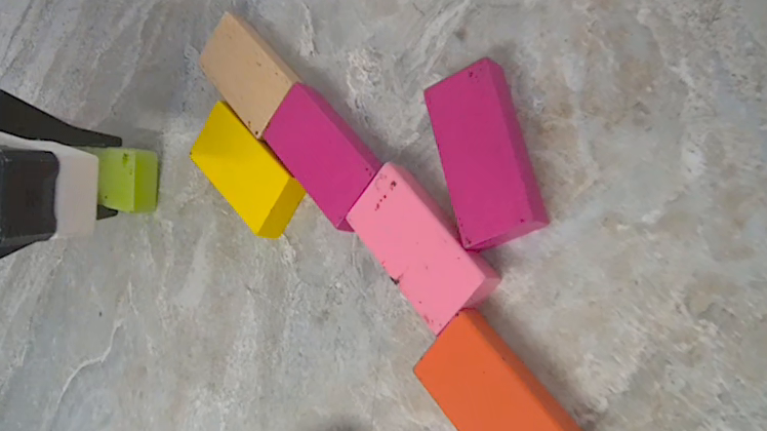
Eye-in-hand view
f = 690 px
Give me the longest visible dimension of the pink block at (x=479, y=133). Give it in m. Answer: 0.063 metres.
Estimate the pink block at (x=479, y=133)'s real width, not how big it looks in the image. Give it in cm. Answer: About 3.1 centimetres.
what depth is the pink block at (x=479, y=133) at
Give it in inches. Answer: Approximately 9.9 inches.
